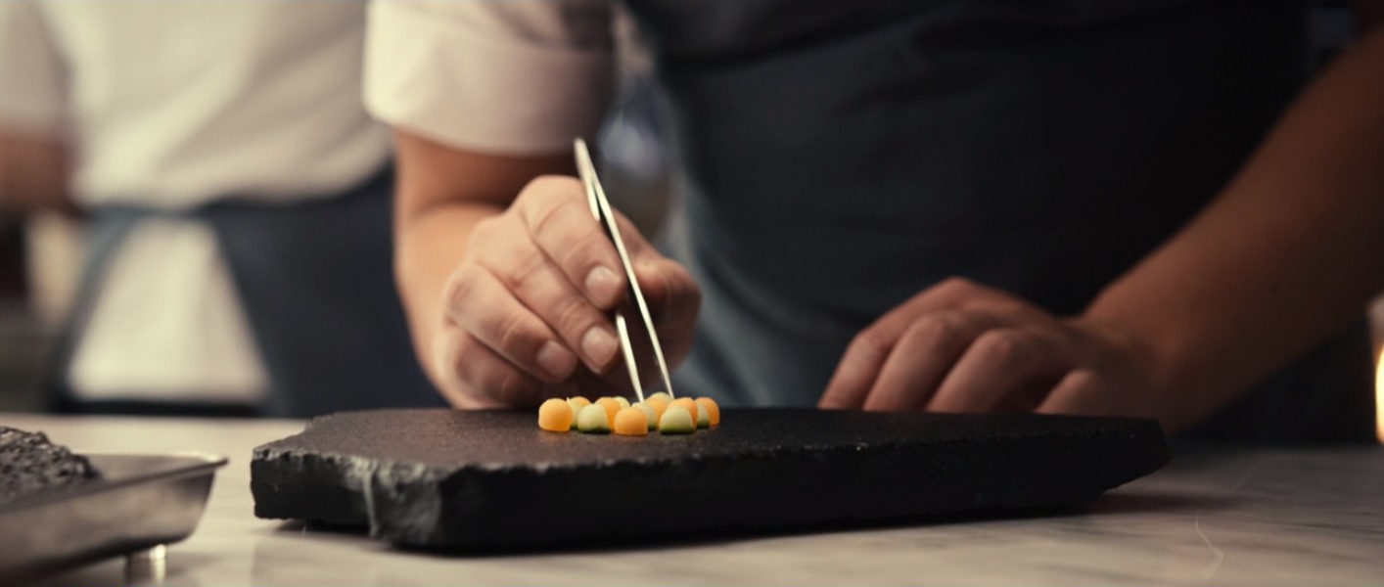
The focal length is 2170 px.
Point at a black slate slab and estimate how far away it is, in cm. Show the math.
Pixel: (679, 471)
Endpoints: (251, 484), (1164, 457)
Apparent size = √((1164 − 251)² + (484 − 457)²) = 913 px
Actual size ≈ 34.8 cm
Distance = focal length × actual size ÷ apparent size = 2170 × 34.8 ÷ 913 = 82.7 cm
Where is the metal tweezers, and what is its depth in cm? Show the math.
Pixel: (628, 272)
Endpoints: (578, 139), (670, 393)
Apparent size = √((670 − 578)² + (393 − 139)²) = 270 px
Actual size ≈ 12.7 cm
Distance = focal length × actual size ÷ apparent size = 2170 × 12.7 ÷ 270 = 102.1 cm
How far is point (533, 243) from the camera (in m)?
1.049
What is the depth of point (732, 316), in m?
1.420
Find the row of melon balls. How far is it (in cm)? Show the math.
Pixel: (630, 416)
Endpoints: (538, 416), (719, 414)
Apparent size = √((719 − 538)² + (416 − 414)²) = 181 px
Actual size ≈ 7.4 cm
Distance = focal length × actual size ÷ apparent size = 2170 × 7.4 ÷ 181 = 88.7 cm
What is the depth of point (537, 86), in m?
1.326
